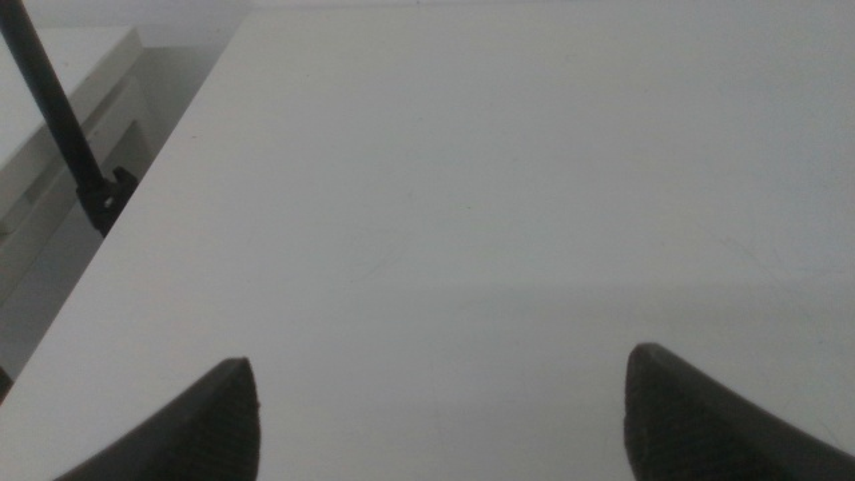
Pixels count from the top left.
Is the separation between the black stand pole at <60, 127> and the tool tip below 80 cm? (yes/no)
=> Yes
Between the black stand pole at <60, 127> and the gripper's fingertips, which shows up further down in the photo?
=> The gripper's fingertips
